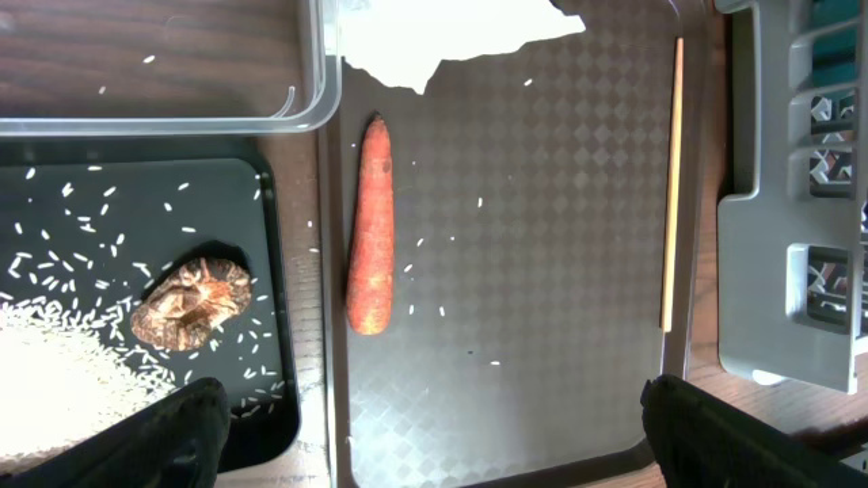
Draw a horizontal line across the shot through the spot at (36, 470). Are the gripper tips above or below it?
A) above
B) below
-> A
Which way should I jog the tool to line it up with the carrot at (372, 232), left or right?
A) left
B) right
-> A
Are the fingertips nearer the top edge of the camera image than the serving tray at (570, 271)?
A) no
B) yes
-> A
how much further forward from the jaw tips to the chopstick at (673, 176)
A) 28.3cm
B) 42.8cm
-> A
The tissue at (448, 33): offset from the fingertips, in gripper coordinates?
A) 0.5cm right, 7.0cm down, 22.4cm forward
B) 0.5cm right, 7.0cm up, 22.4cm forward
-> B
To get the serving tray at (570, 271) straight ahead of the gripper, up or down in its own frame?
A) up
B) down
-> B
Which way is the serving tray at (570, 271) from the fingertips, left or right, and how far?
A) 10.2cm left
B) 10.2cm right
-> B
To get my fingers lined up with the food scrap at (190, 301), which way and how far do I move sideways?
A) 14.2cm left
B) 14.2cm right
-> A
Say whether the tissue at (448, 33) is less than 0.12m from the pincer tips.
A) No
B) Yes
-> A
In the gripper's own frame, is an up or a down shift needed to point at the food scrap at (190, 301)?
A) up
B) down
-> B
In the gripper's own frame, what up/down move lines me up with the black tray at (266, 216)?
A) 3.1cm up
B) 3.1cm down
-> B
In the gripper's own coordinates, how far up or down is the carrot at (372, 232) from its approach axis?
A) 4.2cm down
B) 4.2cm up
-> A
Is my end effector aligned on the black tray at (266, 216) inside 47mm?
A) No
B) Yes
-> A
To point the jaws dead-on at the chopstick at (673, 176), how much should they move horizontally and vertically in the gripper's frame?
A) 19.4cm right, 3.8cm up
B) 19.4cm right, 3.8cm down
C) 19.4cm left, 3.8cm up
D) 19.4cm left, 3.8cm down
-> B
